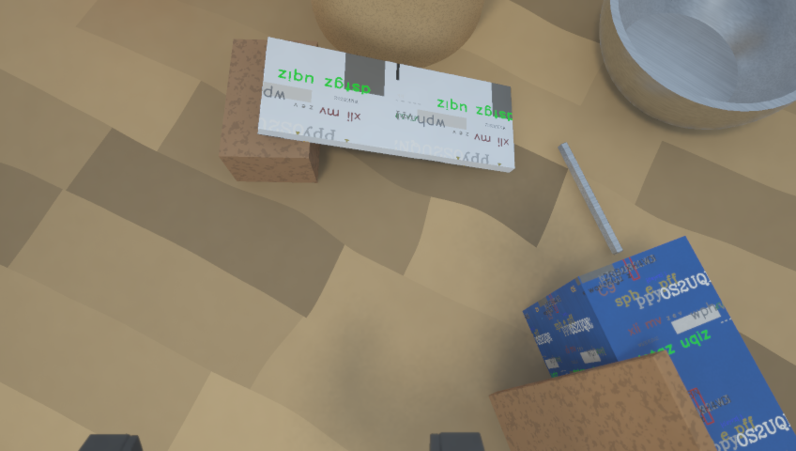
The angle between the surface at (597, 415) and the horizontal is 72°.
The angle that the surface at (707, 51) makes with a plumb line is 90°.
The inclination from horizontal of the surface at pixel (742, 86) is 50°.
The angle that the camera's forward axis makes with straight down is 17°.
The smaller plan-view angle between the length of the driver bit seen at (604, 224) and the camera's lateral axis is 69°.
